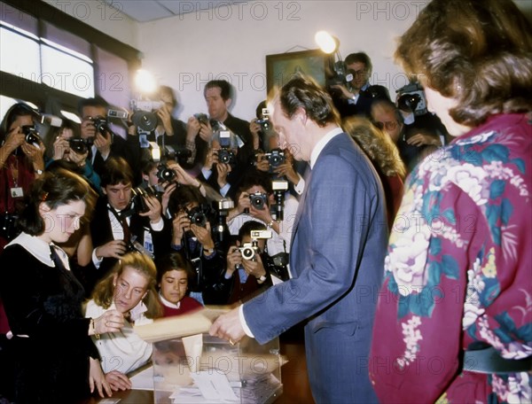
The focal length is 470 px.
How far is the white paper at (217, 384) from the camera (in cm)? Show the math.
Edges: (192, 373), (237, 400)
True span: about 15.1 cm
Apparent span = sqrt((237 - 192)^2 + (400 - 373)^2) = 52 px
Depth = focal length * true span / apparent span = 470 * 15.1 / 52 = 136.5 cm
